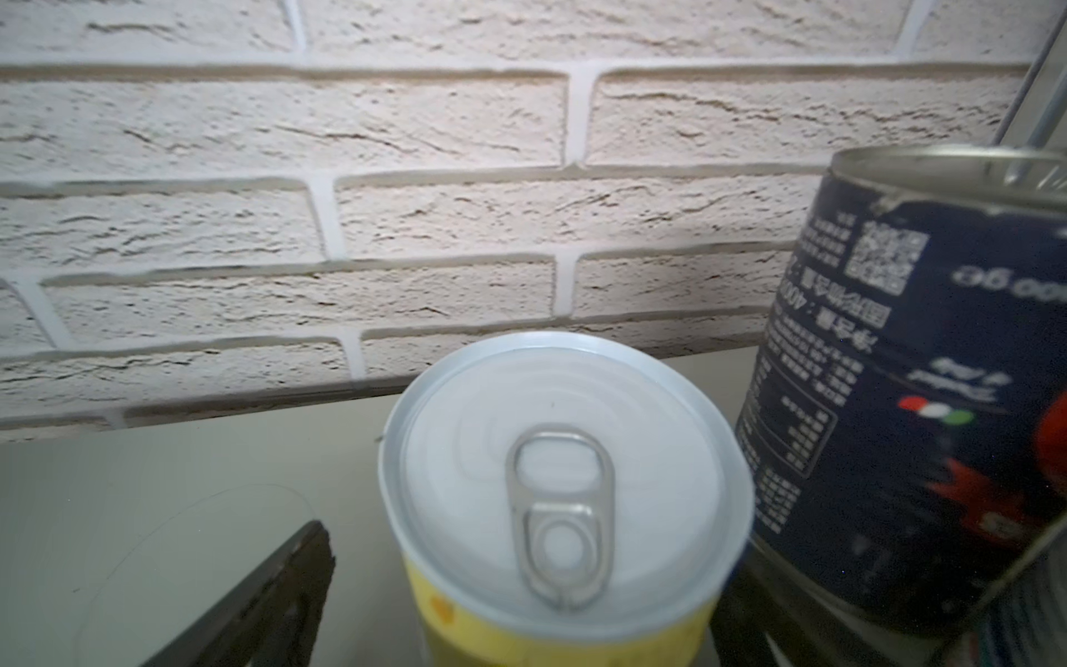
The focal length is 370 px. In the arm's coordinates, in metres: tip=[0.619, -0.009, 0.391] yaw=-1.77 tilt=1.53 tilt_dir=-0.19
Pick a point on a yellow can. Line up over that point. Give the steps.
Yellow can: at (566, 491)
Where the gripper would land: (507, 538)
Error right in the picture ≈ 0.013 m
Error up in the picture ≈ -0.010 m (as if seen from straight overhead; perspective puts the point's pixel above the landing spot)
Picture right, in the arm's axes = (cos(yaw), sin(yaw)) = (cos(-1.77), sin(-1.77)) = (-0.198, -0.980)
Picture up, in the arm's axes = (-sin(yaw), cos(yaw)) = (0.980, -0.198)
Move = error right × picture right + error up × picture up = 0.013 × (-0.198, -0.980) + (-0.010) × (0.980, -0.198) = (-0.012, -0.011) m
Goal = tip + move = (0.619, -0.009) + (-0.012, -0.011) = (0.607, -0.020) m
Distance to move = √((-0.012)² + (-0.011)²) = 0.016 m
Lined up before moving (within 0.02 m)? 0.016 < 0.02, so yes
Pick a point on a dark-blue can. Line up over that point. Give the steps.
Dark-blue can: at (924, 376)
Where the gripper would land: (507, 538)
Error right in the picture ≈ 0.091 m
Error up in the picture ≈ 0.006 m
Picture right, in the arm's axes = (cos(yaw), sin(yaw)) = (cos(-1.77), sin(-1.77)) = (-0.198, -0.980)
Picture up, in the arm's axes = (-sin(yaw), cos(yaw)) = (0.980, -0.198)
Move = error right × picture right + error up × picture up = 0.091 × (-0.198, -0.980) + 0.006 × (0.980, -0.198) = (-0.012, -0.090) m
Goal = tip + move = (0.619, -0.009) + (-0.012, -0.090) = (0.607, -0.099) m
Distance to move = √((-0.012)² + (-0.090)²) = 0.091 m
Lined up before moving (within 0.02 m)? 0.091 ≥ 0.02, so no
